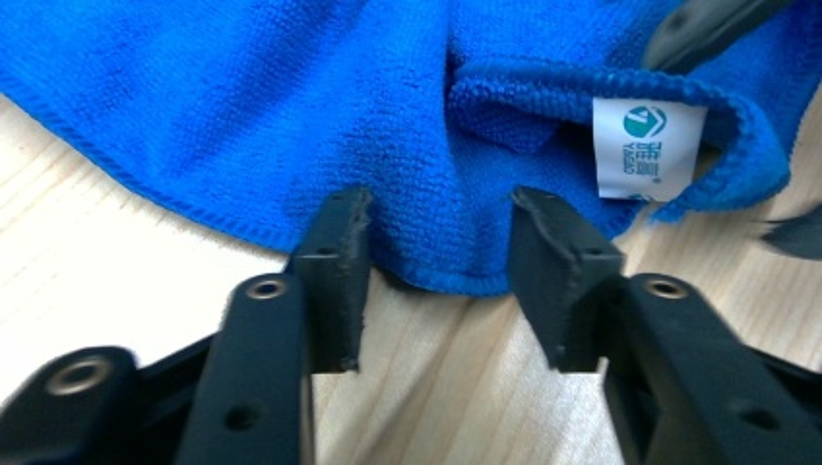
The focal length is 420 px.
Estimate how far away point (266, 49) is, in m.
0.104
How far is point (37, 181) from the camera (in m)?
0.114
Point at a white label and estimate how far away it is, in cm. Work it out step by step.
Position in the image: (646, 148)
Endpoints: (595, 146), (697, 154)
Size in the image = sqrt((697 - 595)^2 + (154 - 146)^2) = 102 px
Actual size ≈ 2.5 cm
Distance from the camera = focal length * actual size / size in the image = 420 * 2.5 / 102 = 10.3 cm
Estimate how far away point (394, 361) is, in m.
0.101
